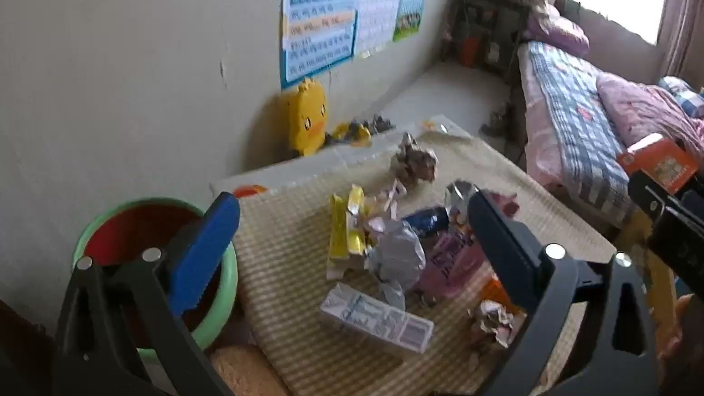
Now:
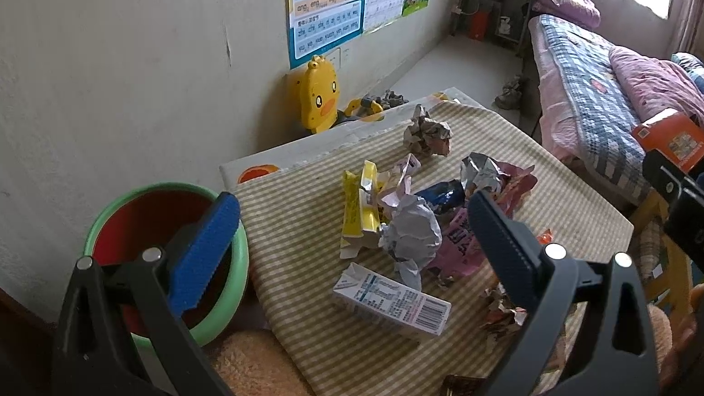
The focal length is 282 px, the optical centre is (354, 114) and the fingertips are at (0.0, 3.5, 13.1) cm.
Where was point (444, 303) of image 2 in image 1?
[428, 323]
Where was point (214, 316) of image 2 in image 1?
[206, 325]
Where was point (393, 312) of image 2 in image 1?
[377, 331]
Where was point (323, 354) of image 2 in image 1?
[309, 369]
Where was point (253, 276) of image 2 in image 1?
[241, 292]
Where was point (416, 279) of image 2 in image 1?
[401, 300]
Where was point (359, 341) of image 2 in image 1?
[345, 358]
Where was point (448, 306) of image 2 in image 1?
[431, 326]
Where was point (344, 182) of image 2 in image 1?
[331, 205]
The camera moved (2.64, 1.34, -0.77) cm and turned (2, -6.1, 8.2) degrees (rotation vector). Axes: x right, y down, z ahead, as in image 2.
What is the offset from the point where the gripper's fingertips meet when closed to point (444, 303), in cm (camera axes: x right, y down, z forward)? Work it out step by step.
In image 1: (428, 323)
Lens distortion: too large to triangulate
Depth by eye ≈ 21.0 cm
Right of the camera ≈ 8.4 cm
Down from the camera ≈ 17.7 cm
From the fingertips = (right, down, depth) - fingertips = (8.4, 17.7, 21.0) - (0.0, 3.5, 13.1) = (8.4, 14.2, 7.9) cm
Is that point where the fingertips would close? no
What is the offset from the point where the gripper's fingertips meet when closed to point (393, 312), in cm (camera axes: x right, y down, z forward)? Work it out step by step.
In image 1: (377, 331)
Lens distortion: too large to triangulate
Depth by eye ≈ 20.4 cm
Right of the camera ≈ 3.4 cm
Down from the camera ≈ 17.7 cm
From the fingertips = (right, down, depth) - fingertips = (3.4, 17.7, 20.4) - (0.0, 3.5, 13.1) = (3.4, 14.2, 7.3) cm
Is that point where the fingertips would close? no
